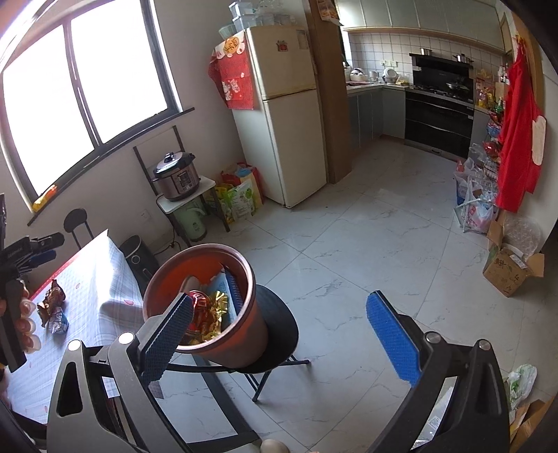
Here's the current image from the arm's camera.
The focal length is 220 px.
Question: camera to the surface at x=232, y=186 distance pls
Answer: 166.4 cm

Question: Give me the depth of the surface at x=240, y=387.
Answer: 80.9 cm

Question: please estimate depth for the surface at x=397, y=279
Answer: 107.6 cm

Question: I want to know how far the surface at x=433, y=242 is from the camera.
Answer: 119.1 cm

